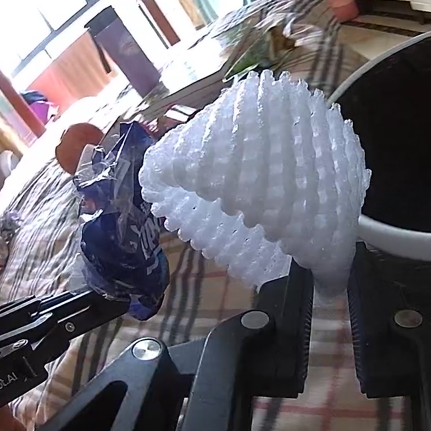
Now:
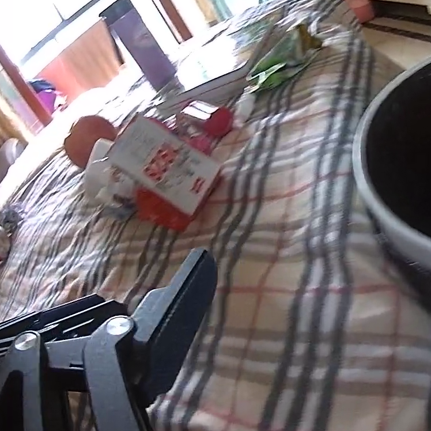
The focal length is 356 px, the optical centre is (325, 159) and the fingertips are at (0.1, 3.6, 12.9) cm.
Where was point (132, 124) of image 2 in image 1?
[116, 128]
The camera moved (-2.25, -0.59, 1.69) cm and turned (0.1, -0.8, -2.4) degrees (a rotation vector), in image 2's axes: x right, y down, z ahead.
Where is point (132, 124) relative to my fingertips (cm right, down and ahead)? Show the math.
Same point in image 1: (116, 128)
Lens distortion: too large to triangulate
Depth: about 24.9 cm
Right of the camera: about -15.1 cm
Down from the camera: about -2.8 cm
From the fingertips = (right, down, depth) - fingertips = (-15.1, -2.8, 24.9) - (0.1, 3.6, 12.9) = (-15.2, -6.4, 12.0) cm
Between the fingers? no
